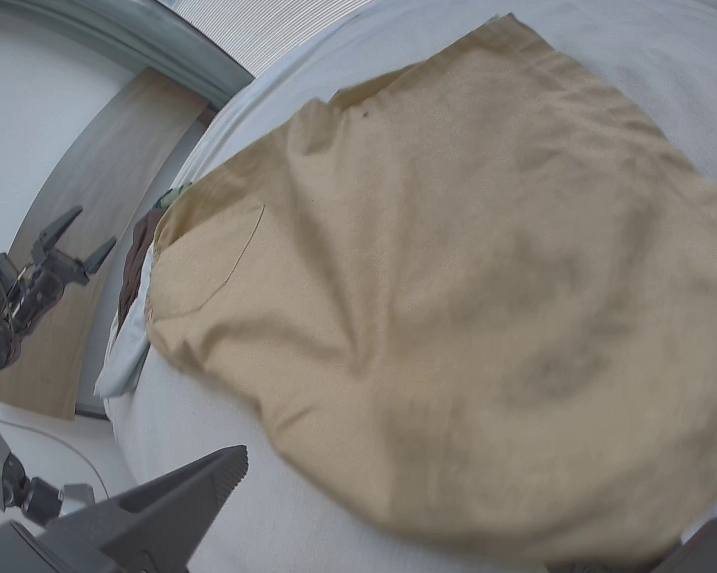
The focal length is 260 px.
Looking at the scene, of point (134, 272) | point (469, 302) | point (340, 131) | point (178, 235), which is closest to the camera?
point (469, 302)

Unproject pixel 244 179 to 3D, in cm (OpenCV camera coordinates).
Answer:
(-10.8, -10.4, 22.8)

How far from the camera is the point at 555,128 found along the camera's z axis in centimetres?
9.6

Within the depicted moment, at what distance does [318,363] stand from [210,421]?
0.435 ft

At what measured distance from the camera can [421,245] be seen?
0.115 meters

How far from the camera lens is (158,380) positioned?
0.265m

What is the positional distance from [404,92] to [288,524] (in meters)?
0.280

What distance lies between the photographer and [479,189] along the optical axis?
0.110 m

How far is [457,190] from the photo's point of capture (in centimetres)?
11.7

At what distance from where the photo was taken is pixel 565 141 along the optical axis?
9.1 cm

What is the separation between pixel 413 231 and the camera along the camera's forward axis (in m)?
0.120

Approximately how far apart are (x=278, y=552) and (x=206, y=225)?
0.288 meters

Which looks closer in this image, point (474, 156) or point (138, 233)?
point (474, 156)

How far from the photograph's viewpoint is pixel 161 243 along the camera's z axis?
28.6 centimetres

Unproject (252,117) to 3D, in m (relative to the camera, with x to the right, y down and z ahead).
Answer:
(-0.221, -0.363, 0.476)

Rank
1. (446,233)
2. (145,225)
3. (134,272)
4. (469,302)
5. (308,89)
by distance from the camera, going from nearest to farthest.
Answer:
1. (469,302)
2. (446,233)
3. (308,89)
4. (134,272)
5. (145,225)

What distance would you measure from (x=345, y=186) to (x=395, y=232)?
0.158 ft

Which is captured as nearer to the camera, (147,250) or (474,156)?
(474,156)

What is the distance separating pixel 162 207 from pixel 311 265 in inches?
21.88

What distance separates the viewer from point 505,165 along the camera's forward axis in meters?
0.106

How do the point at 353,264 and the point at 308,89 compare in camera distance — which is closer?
the point at 353,264

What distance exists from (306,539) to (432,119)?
0.820 feet

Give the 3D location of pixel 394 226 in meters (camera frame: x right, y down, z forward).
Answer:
(0.018, -0.030, 0.127)
